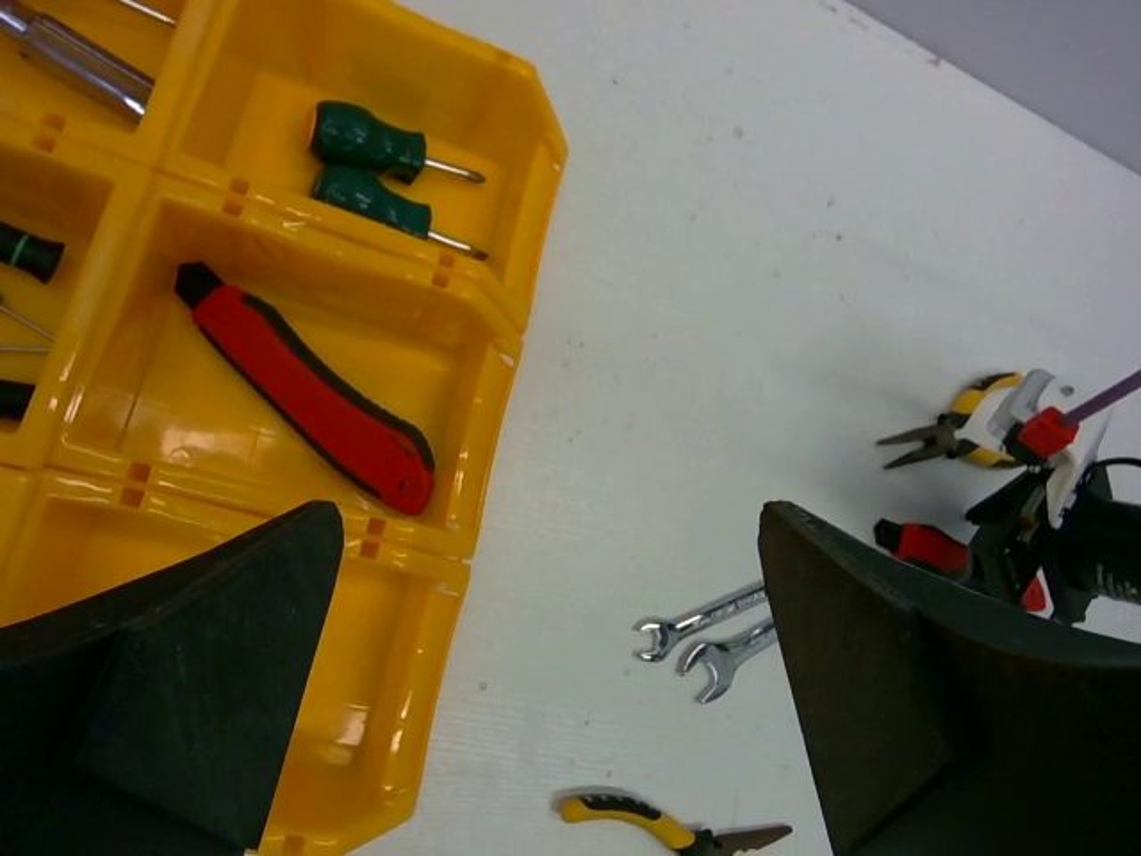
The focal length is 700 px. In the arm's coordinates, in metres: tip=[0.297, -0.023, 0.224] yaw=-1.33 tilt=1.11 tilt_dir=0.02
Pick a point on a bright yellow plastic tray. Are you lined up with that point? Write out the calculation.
Bright yellow plastic tray: pixel (139, 387)
Where the gripper would land if it went straight down: (414, 540)
Offset right in the picture ~ -0.116 m
Offset up in the picture ~ 0.071 m
Picture right, in the arm's axes = (cos(yaw), sin(yaw)) = (cos(-1.33), sin(-1.33)) = (0.238, -0.971)
Picture up, in the arm's axes = (-sin(yaw), cos(yaw)) = (0.971, 0.238)
Move = offset right * picture right + offset up * picture up = -0.116 * (0.238, -0.971) + 0.071 * (0.971, 0.238) = (0.041, 0.130) m
Goal = tip + move = (0.297, -0.023) + (0.041, 0.130) = (0.338, 0.107) m
Distance to move = sqrt(0.041**2 + 0.130**2) = 0.136 m
Lined up (within 0.02 m)? 0.136 >= 0.02, so no
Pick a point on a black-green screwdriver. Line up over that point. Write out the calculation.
Black-green screwdriver: pixel (350, 138)
Where the gripper would land if it went straight down: (414, 540)
Offset right in the picture ~ -0.033 m
Offset up in the picture ~ 0.199 m
Picture right, in the arm's axes = (cos(yaw), sin(yaw)) = (cos(-1.33), sin(-1.33)) = (0.238, -0.971)
Picture up, in the arm's axes = (-sin(yaw), cos(yaw)) = (0.971, 0.238)
Move = offset right * picture right + offset up * picture up = -0.033 * (0.238, -0.971) + 0.199 * (0.971, 0.238) = (0.185, 0.079) m
Goal = tip + move = (0.297, -0.023) + (0.185, 0.079) = (0.482, 0.056) m
Distance to move = sqrt(0.185**2 + 0.079**2) = 0.201 m
Lined up to begin with (within 0.02 m)? 0.201 >= 0.02, so no
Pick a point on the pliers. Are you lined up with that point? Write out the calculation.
Pliers: pixel (583, 806)
Where the gripper would land if it went straight down: (414, 540)
Offset right in the picture ~ 0.105 m
Offset up in the picture ~ -0.138 m
Picture right, in the arm's axes = (cos(yaw), sin(yaw)) = (cos(-1.33), sin(-1.33)) = (0.238, -0.971)
Picture up, in the arm's axes = (-sin(yaw), cos(yaw)) = (0.971, 0.238)
Move = offset right * picture right + offset up * picture up = 0.105 * (0.238, -0.971) + (-0.138) * (0.971, 0.238) = (-0.109, -0.135) m
Goal = tip + move = (0.297, -0.023) + (-0.109, -0.135) = (0.188, -0.158) m
Distance to move = sqrt((-0.109)**2 + (-0.135)**2) = 0.174 m
Lined up (within 0.02 m)? 0.174 >= 0.02, so no
